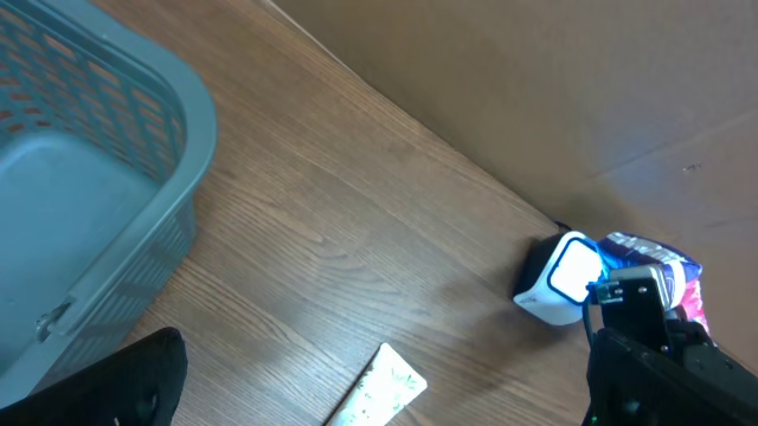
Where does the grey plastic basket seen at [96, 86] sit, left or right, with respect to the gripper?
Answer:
left
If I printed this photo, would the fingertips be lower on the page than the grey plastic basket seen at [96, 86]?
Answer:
yes
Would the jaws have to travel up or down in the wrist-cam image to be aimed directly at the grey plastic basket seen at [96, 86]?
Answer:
up
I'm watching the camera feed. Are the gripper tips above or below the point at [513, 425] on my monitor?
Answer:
above
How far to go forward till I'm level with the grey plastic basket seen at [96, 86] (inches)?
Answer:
10.0 inches
